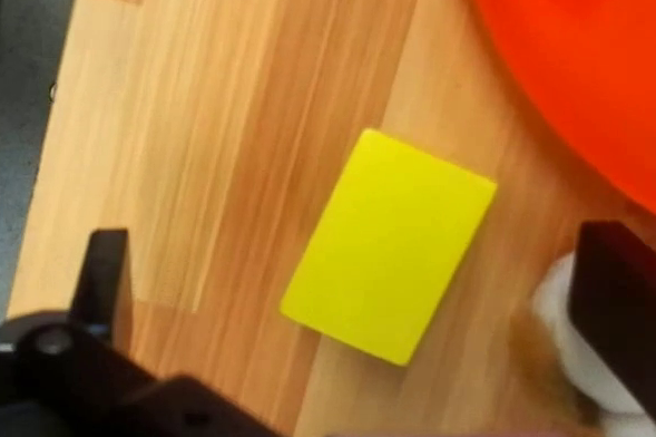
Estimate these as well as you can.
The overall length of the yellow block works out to 4 cm.
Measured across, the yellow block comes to 3 cm.
